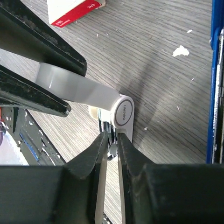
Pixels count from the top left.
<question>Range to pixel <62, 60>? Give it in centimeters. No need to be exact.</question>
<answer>9 centimeters</answer>
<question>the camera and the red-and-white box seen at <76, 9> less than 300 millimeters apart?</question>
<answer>yep</answer>
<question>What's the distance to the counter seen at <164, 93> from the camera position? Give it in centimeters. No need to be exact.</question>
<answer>13 centimeters</answer>
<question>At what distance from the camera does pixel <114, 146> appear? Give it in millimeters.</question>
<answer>143 millimeters</answer>
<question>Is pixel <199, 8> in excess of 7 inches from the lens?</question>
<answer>nope</answer>
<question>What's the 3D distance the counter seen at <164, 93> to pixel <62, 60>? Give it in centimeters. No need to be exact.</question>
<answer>7 centimeters</answer>
